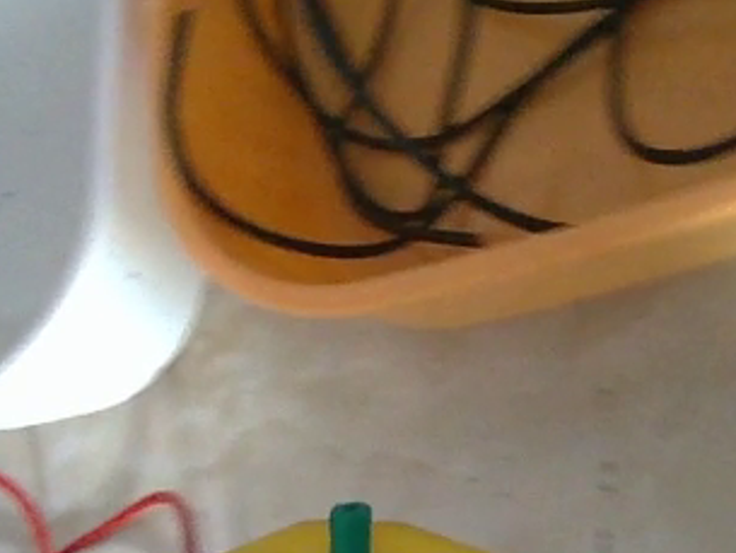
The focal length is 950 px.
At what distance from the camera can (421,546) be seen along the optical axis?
86 mm

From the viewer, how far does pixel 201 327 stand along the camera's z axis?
27.5cm

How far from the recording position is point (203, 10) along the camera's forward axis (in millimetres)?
240

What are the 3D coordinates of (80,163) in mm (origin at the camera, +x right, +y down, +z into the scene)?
(-95, -38, 310)

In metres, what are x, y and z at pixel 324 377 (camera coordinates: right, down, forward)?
(-0.012, 0.027, 0.254)

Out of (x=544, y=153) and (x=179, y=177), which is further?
(x=544, y=153)

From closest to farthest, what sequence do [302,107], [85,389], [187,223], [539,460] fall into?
[187,223]
[539,460]
[85,389]
[302,107]

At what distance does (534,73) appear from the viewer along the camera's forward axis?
9.63 inches

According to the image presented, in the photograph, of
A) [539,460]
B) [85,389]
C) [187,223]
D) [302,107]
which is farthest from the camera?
[302,107]

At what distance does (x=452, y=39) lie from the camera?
26.2cm

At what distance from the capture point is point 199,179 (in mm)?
210

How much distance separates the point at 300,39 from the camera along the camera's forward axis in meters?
0.28

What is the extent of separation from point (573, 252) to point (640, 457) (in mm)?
70

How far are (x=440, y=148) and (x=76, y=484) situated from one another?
14.3 cm

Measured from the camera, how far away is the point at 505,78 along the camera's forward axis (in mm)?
252

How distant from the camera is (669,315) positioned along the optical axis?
22.2 cm

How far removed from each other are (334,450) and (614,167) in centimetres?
10.0

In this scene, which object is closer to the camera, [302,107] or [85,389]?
[85,389]

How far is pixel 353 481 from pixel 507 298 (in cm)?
7.0

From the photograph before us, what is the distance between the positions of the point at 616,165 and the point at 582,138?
0.45 inches

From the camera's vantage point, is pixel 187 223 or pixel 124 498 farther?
pixel 124 498

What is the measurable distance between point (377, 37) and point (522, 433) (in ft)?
0.39

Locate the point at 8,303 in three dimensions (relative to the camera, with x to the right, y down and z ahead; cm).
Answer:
(-11.7, 0.9, 30.6)
